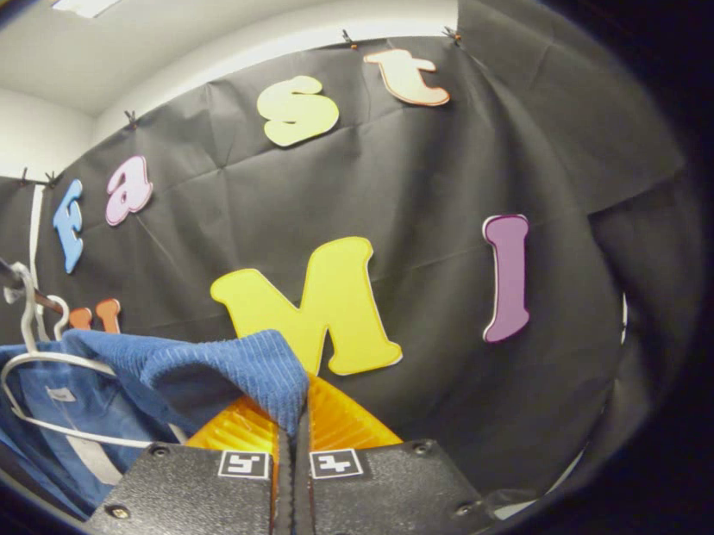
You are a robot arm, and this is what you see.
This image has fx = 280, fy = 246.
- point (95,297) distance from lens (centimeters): 54.2
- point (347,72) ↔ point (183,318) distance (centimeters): 90.6
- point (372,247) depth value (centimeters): 54.6
